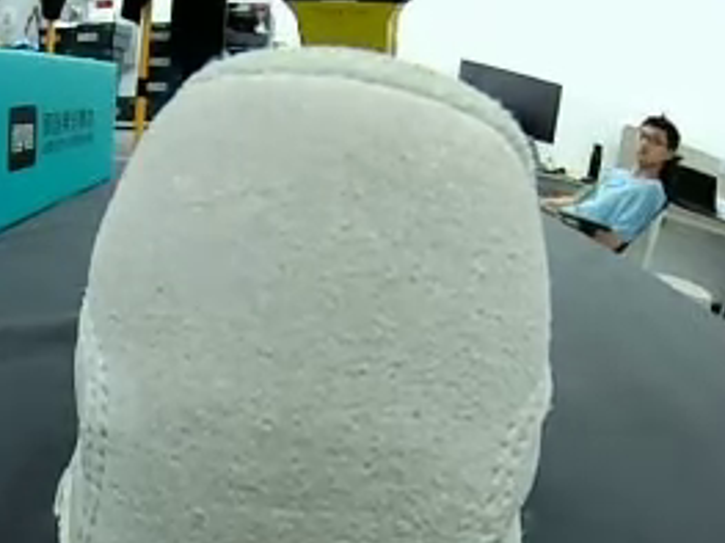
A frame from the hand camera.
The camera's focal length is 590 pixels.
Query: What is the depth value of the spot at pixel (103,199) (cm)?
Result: The camera is 58.3 cm from the spot at pixel (103,199).
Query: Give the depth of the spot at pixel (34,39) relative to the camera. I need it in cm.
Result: I'd estimate 278.1 cm.
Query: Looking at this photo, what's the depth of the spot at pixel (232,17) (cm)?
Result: I'd estimate 263.9 cm.
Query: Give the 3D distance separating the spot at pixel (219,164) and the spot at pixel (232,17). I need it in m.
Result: About 2.920 m apart.
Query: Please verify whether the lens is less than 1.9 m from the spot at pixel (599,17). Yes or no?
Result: No.
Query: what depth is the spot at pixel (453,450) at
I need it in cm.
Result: Looks like 6.3 cm.
